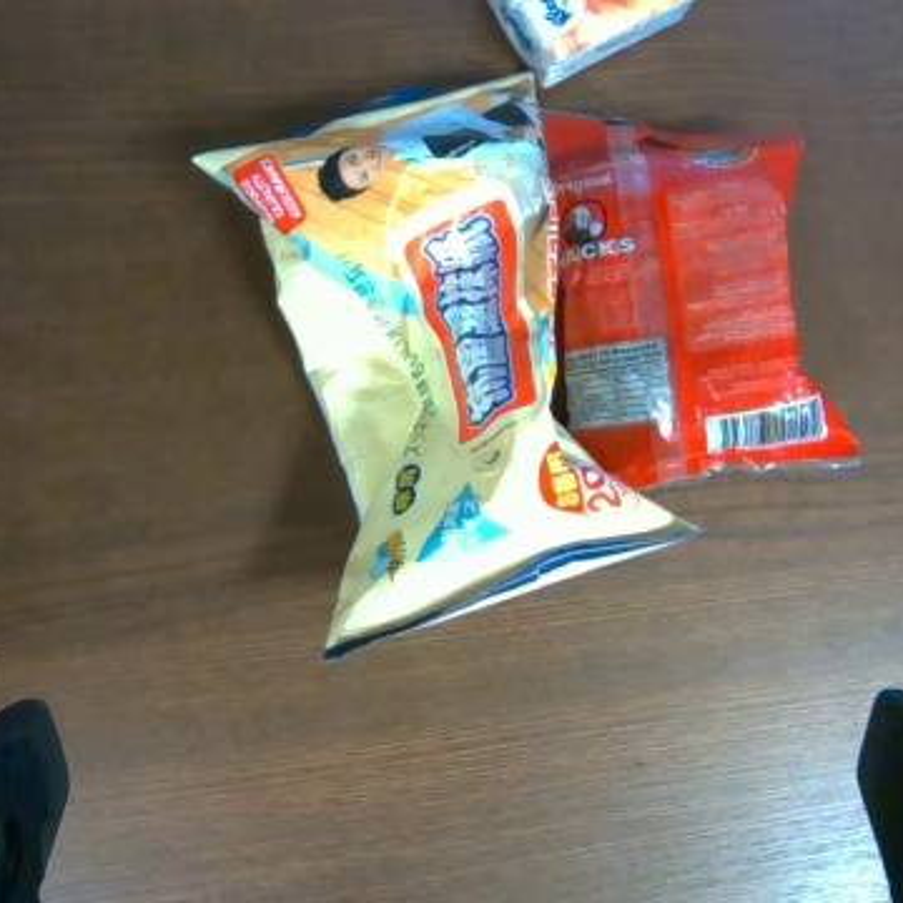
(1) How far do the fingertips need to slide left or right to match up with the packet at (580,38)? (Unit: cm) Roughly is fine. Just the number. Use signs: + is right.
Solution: +4
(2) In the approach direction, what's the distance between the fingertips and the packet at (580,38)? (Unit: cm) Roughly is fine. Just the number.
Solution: 30
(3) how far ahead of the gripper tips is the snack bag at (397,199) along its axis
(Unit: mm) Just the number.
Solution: 224
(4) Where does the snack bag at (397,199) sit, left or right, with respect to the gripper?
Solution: left
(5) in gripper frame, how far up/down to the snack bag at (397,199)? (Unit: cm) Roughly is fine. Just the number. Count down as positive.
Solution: -3
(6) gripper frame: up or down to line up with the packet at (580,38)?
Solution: up
